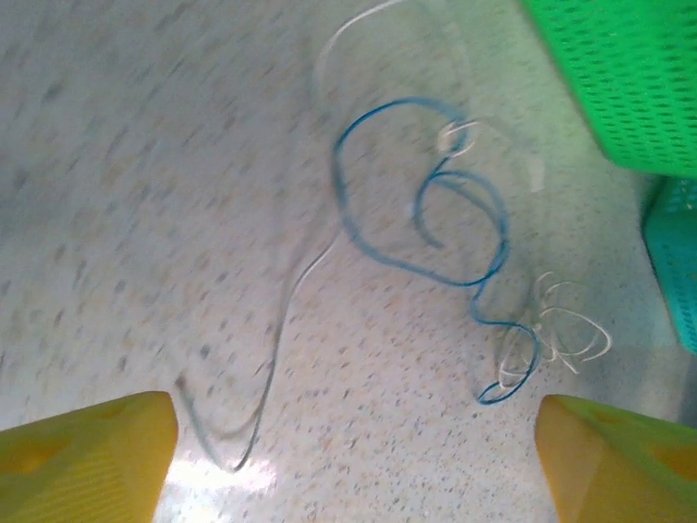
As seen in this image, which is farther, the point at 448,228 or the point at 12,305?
the point at 448,228

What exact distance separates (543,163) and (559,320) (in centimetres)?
11.3

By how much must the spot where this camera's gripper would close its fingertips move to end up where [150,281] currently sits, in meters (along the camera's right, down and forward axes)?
(-0.069, -0.027, 0.052)

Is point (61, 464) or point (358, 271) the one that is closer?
point (61, 464)

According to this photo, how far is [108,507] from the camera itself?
7.1cm

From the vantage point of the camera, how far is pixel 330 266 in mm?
187

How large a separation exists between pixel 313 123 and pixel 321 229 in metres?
0.044

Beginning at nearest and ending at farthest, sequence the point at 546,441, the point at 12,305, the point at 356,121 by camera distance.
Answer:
the point at 546,441 < the point at 12,305 < the point at 356,121

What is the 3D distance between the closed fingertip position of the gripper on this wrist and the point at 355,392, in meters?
0.113

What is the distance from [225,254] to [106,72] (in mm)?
70

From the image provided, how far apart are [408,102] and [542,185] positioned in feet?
0.406

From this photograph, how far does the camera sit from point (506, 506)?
0.290 meters

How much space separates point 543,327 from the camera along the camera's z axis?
0.293 meters

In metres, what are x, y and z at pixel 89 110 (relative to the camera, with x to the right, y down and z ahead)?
(-0.080, -0.047, 0.130)

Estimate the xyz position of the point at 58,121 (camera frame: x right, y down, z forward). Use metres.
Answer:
(-0.087, -0.042, 0.126)

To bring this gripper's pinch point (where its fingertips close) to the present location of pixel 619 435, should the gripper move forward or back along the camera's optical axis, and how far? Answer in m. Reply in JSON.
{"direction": "back", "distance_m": 0.022}

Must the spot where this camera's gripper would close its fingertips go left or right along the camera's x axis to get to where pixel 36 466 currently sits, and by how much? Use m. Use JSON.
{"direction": "left", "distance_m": 0.054}

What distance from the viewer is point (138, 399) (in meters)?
0.085

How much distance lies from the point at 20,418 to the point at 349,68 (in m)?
0.174

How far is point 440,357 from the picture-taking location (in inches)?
9.25

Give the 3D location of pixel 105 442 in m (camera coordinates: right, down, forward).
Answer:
(-0.041, 0.030, 0.070)

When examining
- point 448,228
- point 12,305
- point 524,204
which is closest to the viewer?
point 12,305

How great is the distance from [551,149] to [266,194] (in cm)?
20.4

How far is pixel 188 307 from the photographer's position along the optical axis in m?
0.154

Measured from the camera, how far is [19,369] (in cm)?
12.7

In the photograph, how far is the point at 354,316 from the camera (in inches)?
7.77

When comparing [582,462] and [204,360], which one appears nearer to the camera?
[582,462]
